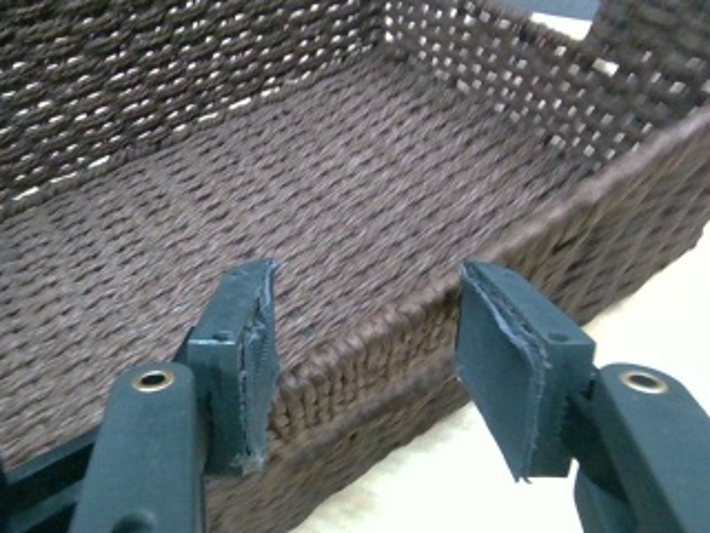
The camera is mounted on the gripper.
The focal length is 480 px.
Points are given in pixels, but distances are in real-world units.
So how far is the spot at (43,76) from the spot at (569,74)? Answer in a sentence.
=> The distance is about 30.5 centimetres.
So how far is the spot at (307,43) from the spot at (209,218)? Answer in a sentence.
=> The distance is about 16.2 centimetres.
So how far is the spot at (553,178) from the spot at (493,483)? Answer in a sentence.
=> The distance is about 17.9 centimetres.
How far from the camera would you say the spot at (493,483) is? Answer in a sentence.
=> I'd estimate 19.7 centimetres.
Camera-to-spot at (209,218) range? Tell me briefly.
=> 28.1 centimetres or so.
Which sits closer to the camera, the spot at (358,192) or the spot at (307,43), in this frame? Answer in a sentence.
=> The spot at (358,192) is nearer.
